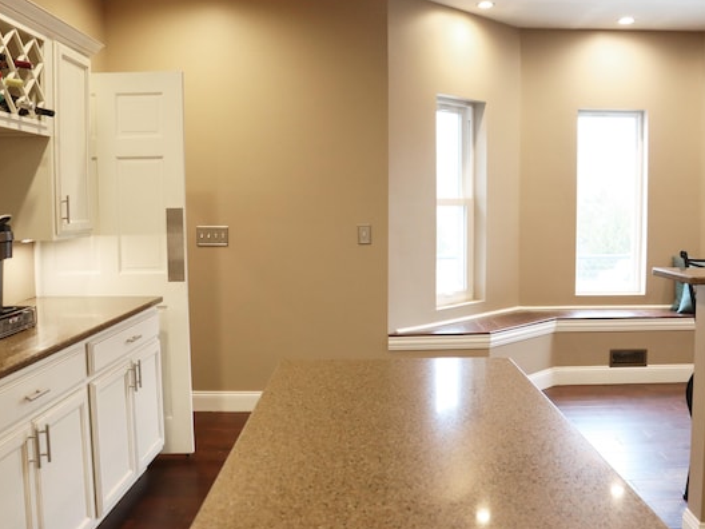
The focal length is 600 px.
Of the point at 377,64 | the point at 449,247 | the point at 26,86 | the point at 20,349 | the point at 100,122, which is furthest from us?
the point at 449,247

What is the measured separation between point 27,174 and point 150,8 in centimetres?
170

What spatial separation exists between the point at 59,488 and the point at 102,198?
5.01 feet

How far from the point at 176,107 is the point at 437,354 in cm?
221

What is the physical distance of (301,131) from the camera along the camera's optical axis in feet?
12.5

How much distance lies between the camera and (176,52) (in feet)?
12.4

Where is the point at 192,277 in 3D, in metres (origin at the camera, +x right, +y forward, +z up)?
(-1.03, 3.86, -0.08)

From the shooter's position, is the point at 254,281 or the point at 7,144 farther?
the point at 254,281

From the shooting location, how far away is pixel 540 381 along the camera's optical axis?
4.41 meters

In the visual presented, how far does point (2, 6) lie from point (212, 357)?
2.32 m

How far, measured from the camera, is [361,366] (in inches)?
61.2

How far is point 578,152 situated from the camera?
15.9 feet

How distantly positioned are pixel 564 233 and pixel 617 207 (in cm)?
55

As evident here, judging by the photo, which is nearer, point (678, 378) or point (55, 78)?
point (55, 78)

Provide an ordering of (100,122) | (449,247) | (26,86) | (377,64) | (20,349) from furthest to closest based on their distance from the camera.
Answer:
(449,247), (377,64), (100,122), (26,86), (20,349)

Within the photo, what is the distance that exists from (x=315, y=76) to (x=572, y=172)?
7.38 ft

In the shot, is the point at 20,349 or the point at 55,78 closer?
the point at 20,349

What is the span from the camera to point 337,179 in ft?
12.5

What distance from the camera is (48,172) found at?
8.43 ft

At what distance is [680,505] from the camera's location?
103 inches

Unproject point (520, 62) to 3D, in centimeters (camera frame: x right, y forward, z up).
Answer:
(132, 469, 159)

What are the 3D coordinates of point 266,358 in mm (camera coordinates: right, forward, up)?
(-562, 3894, -615)

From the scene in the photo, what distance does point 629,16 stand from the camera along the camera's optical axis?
441 centimetres
